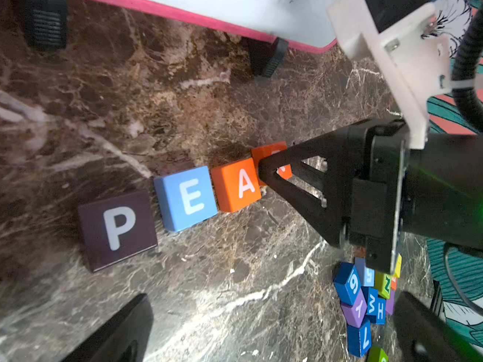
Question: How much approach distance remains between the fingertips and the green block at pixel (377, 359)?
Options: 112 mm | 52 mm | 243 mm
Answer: 112 mm

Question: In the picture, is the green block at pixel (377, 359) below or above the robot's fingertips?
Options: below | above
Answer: below

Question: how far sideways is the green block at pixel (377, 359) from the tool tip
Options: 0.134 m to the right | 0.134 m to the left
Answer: 0.134 m to the right

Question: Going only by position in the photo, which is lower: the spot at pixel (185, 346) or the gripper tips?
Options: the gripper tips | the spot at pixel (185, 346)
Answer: the spot at pixel (185, 346)

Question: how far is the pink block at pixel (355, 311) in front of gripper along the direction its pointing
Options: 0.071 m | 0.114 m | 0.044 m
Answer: 0.114 m

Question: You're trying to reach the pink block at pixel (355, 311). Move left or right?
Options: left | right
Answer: right

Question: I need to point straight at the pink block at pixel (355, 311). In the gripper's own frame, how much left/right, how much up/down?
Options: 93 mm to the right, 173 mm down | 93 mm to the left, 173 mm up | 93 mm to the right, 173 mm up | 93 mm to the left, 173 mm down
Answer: 93 mm to the right, 173 mm down

